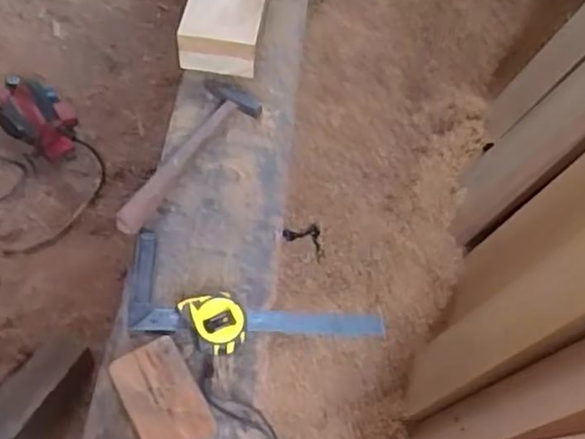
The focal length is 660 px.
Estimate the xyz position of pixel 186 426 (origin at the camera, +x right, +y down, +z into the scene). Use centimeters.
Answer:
(-10.7, 21.1, 67.1)

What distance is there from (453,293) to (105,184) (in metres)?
0.924

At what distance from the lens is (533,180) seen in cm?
99.0

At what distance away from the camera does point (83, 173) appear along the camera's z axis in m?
1.675

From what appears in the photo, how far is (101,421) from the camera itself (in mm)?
695

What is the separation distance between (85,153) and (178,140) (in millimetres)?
840

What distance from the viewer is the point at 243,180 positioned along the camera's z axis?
90.1cm

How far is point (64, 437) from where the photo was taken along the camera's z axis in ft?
4.078

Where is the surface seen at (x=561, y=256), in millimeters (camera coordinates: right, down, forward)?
(345, 47, 825)

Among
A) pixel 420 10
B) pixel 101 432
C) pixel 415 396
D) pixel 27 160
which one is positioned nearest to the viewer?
pixel 101 432

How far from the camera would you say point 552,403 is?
0.815 meters

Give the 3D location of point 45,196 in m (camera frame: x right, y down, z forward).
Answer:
(-0.590, -0.054, 1.600)

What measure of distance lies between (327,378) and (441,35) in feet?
2.519

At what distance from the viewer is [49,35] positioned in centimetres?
192.8

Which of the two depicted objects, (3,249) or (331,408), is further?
(3,249)

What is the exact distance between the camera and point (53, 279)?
1.485 metres

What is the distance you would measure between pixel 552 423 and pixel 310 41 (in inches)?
33.24

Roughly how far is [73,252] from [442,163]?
33.84 inches

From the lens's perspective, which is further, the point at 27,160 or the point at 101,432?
the point at 27,160

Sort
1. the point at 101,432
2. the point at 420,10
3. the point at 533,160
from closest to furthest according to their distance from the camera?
the point at 101,432 → the point at 533,160 → the point at 420,10

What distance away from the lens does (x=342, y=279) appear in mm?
1245

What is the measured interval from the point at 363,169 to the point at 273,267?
48.6 cm
